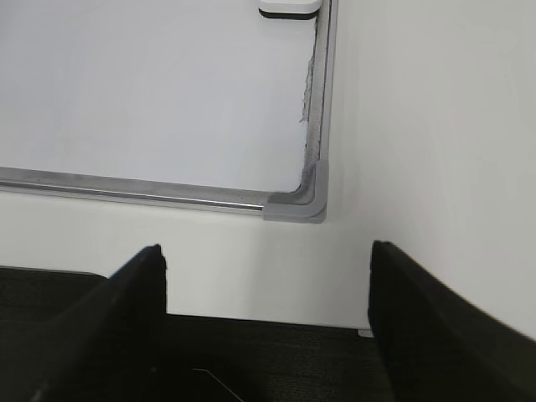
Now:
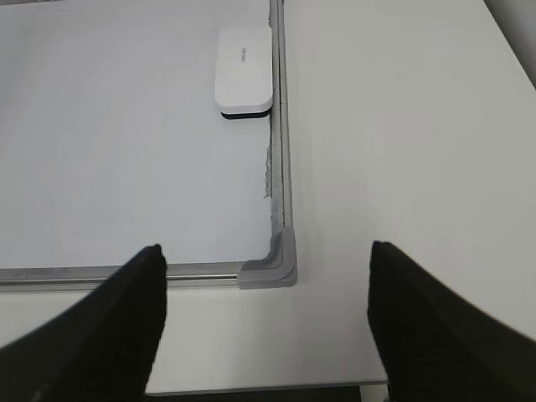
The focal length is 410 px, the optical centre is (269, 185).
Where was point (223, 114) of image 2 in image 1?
[261, 11]
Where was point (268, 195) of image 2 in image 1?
[304, 119]
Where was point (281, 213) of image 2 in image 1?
[317, 142]
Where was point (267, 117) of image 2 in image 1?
[313, 20]
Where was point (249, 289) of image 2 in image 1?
[273, 221]
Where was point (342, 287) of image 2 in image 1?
[374, 232]
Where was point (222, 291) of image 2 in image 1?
[244, 220]
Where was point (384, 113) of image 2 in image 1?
[454, 31]
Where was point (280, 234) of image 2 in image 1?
[313, 166]
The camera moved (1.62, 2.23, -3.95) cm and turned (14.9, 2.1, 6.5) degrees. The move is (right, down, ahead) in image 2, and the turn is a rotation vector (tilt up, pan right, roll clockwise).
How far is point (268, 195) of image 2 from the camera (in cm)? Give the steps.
Match in image 1: (304, 119)
Lens distortion: small
Corrected for the turn = (304, 119) rotated by (-14.9, -2.1, -6.5) degrees = (287, 223)
Disparity in y = 223 - 195 = 28 px
Pixels from centre = 223 - 185 = 38 px
Depth = (focal length · move down - pixels from centre · move ahead) / disparity = (410 · 2.23 - 38 · (-3.95)) / 28 = (914.3 - (-150.1)) / 28 = 1064.4 / 28 = 38.0 cm
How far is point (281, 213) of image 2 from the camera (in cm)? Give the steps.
Match in image 1: (317, 142)
Lens distortion: small
Corrected for the turn = (317, 142) rotated by (-14.9, -2.1, -6.5) degrees = (303, 245)
Disparity in y = 245 - 213 = 32 px
Pixels from centre = 245 - 185 = 60 px
Depth = (focal length · move down - pixels from centre · move ahead) / disparity = (410 · 2.23 - 60 · (-3.95)) / 32 = (914.3 - (-237)) / 32 = 1151.3 / 32 = 36.0 cm
